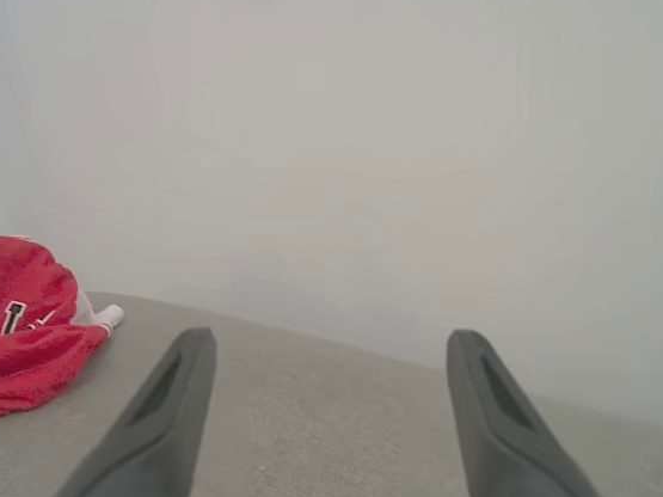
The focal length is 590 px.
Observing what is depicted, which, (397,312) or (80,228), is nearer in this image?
(397,312)

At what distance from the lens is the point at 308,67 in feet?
1.958

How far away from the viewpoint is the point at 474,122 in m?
0.540

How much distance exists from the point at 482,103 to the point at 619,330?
23.8cm

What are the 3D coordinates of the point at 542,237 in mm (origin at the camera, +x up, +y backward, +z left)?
(10, -540, -191)

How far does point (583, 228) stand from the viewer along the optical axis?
522 millimetres

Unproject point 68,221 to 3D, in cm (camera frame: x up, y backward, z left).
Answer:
(3.9, -85.0, 38.2)

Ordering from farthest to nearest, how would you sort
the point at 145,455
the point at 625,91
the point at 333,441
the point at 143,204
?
the point at 143,204 > the point at 625,91 > the point at 333,441 > the point at 145,455

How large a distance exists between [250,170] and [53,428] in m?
0.360

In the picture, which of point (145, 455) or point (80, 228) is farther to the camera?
point (80, 228)

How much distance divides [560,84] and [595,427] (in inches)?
10.86

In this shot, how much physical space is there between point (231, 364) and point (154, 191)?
1.137 ft

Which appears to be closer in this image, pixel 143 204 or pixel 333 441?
pixel 333 441

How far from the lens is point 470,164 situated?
21.72 inches

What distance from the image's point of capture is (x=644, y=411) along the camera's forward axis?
54.4 centimetres

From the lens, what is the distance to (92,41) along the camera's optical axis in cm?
72.0

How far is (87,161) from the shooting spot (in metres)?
0.785

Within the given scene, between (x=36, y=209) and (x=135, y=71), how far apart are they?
0.305m

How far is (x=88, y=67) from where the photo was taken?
737 millimetres

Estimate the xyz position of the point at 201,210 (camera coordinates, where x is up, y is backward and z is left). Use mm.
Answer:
(46, -718, 159)

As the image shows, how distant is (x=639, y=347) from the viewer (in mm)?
529

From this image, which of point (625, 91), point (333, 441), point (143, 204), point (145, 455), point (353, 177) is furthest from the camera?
point (143, 204)

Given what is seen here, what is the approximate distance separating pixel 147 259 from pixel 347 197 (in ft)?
1.043
